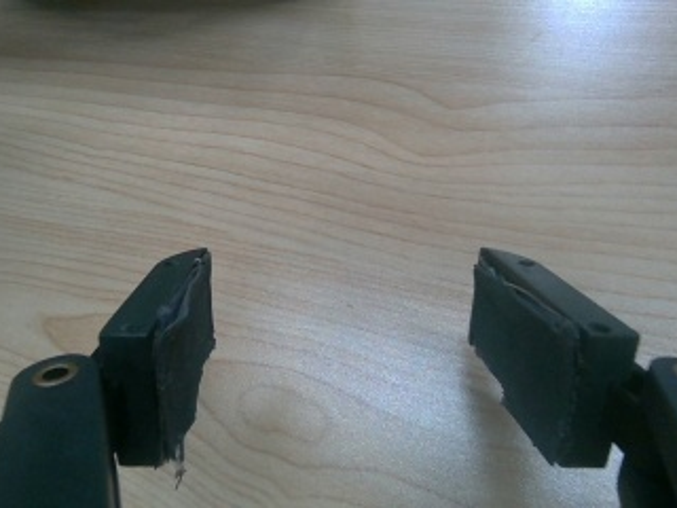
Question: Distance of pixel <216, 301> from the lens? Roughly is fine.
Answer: 14 cm

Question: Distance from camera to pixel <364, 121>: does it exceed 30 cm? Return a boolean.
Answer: False

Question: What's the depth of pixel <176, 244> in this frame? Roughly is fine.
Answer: 16 cm

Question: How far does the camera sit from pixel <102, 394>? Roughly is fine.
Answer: 6 cm

